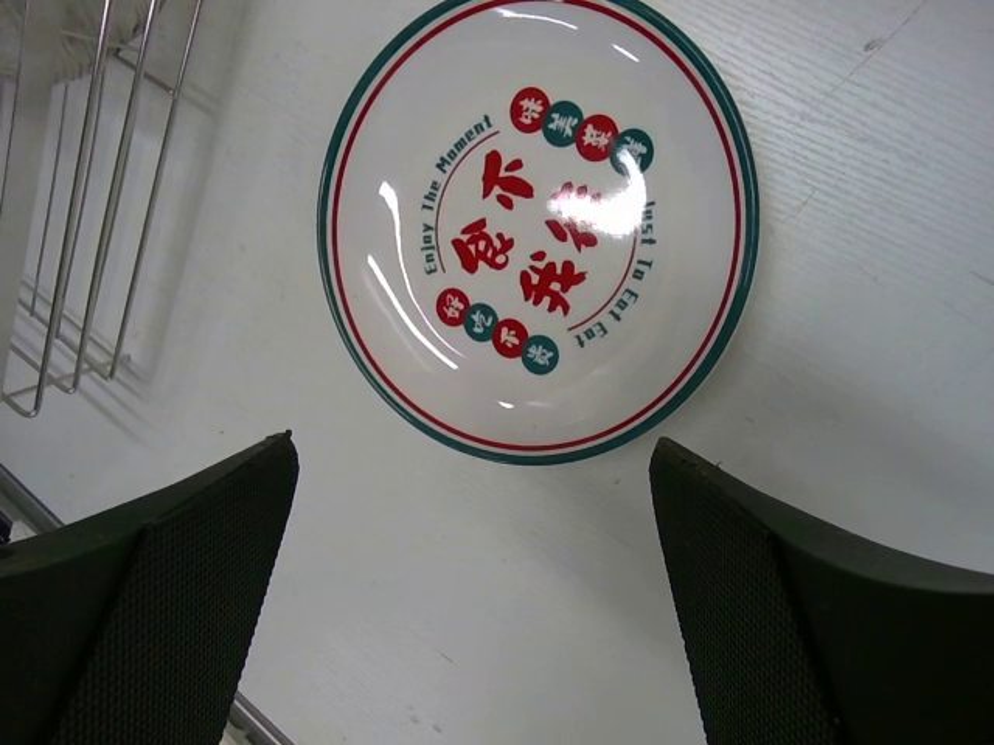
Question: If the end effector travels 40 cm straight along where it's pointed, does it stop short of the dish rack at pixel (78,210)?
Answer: no

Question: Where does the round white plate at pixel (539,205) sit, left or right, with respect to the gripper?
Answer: The answer is right.

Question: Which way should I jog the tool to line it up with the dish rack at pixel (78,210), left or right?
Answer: The dish rack at pixel (78,210)? left.

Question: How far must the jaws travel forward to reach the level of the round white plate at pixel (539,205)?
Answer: Looks like 14.8 cm.

